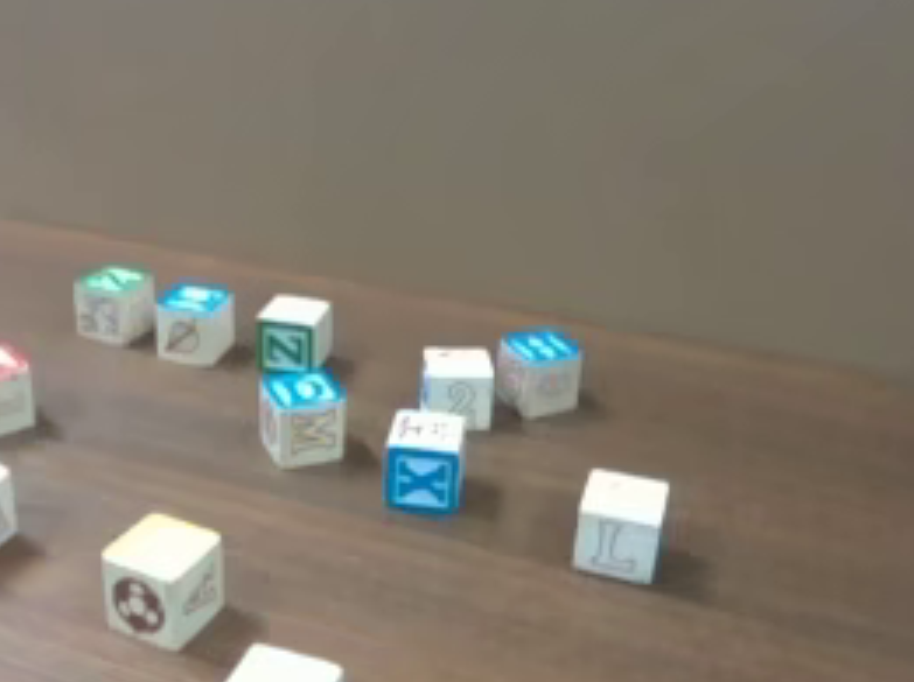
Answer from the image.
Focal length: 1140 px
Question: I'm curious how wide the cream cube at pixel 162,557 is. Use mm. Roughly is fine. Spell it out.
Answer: thirty-eight millimetres

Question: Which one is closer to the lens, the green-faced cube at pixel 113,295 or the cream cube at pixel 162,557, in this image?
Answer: the cream cube

